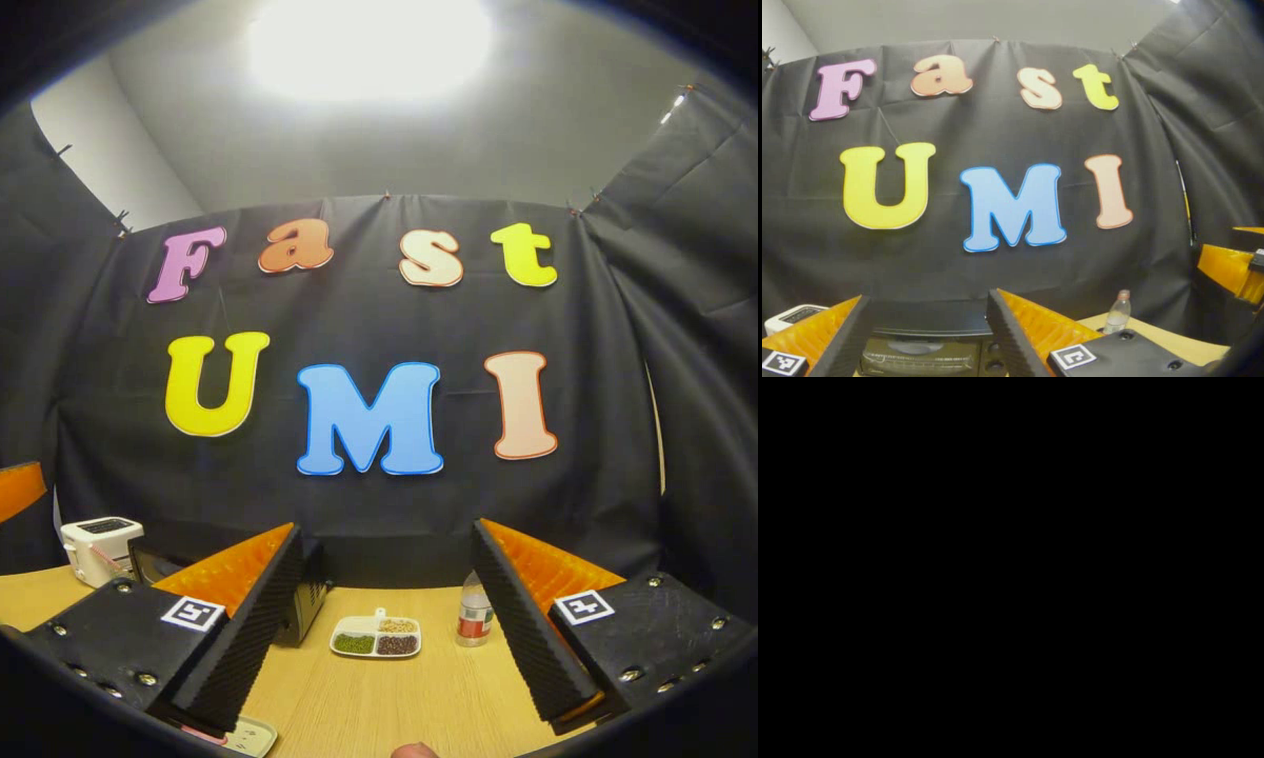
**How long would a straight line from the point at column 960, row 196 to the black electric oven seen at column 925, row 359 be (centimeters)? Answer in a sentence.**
The black electric oven seen at column 925, row 359 lies at a distance from the point at column 960, row 196 of about 58.3 cm.

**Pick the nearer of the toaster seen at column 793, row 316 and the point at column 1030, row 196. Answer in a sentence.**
The nearer to the camera, of the toaster seen at column 793, row 316 and the point at column 1030, row 196, is the toaster seen at column 793, row 316.

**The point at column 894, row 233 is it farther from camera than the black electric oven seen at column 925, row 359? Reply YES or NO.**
YES

